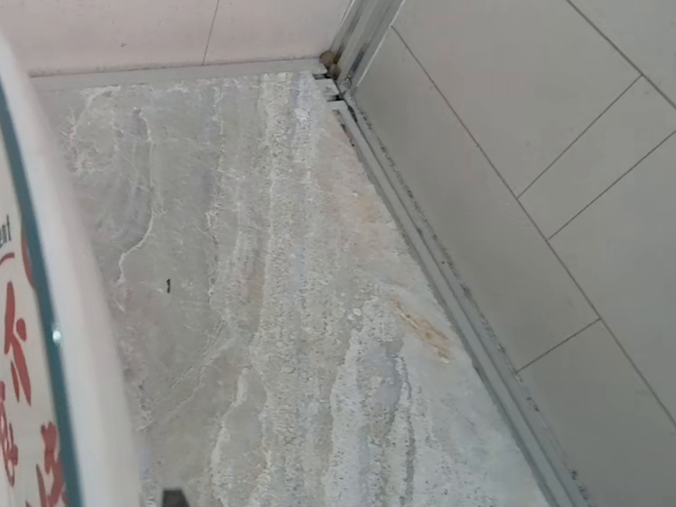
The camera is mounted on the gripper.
### distance camera pixel [34, 495]
A rough figure will do. Tell me briefly.
I'd say 12 cm.

### Which sits in front relative to the camera, pixel [7, 144] or pixel [126, 302]? Tell me briefly.
Pixel [7, 144], it seems.

### Depth of pixel [658, 253] from the viewer? A rough figure will do. Tell me briefly.
About 47 cm.

### How far apart are pixel [158, 149] and pixel [7, 144] in real space, point to point? A rough figure will do. Tell me briefly.
About 44 cm apart.

### Could you tell me how far apart pixel [499, 454] and pixel [126, 302] really are? A rough figure will do. Tell me briefly.
About 26 cm, straight-line.

